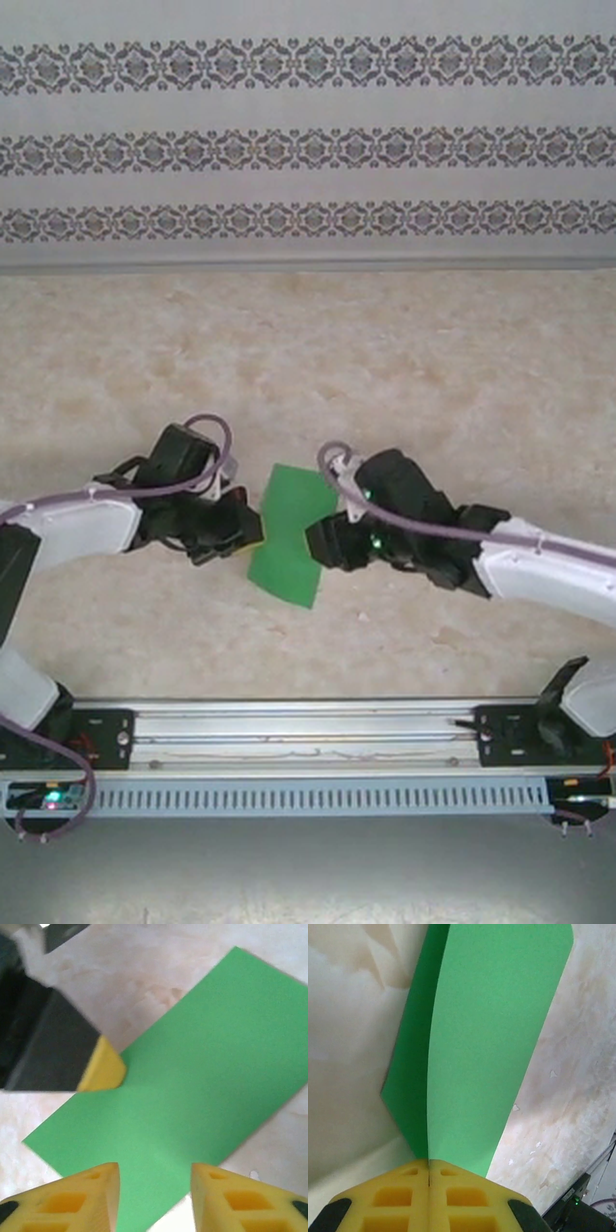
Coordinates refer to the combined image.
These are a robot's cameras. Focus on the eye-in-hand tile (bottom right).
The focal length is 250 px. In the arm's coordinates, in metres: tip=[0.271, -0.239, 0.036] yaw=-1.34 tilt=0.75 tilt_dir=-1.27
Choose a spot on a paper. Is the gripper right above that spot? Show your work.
Paper: at (483, 1052)
Where the gripper would land: (393, 1144)
Offset right in the picture ≈ 0.044 m
Offset up in the picture ≈ 0.035 m
Picture right, in the arm's axes = (cos(yaw), sin(yaw)) = (cos(-1.34), sin(-1.34)) = (0.229, -0.973)
Picture up, in the arm's axes = (-sin(yaw), cos(yaw)) = (0.973, 0.229)
Move = offset right · picture right + offset up · picture up = 0.044 · (0.229, -0.973) + 0.035 · (0.973, 0.229) = (0.044, -0.035) m
New position = tip + move = (0.271, -0.239) + (0.044, -0.035) = (0.315, -0.274) m
Length of the move = √(0.044² + (-0.035)²) = 0.056 m
Lined up (within 0.02 m)? 0.056 ≥ 0.02, so no
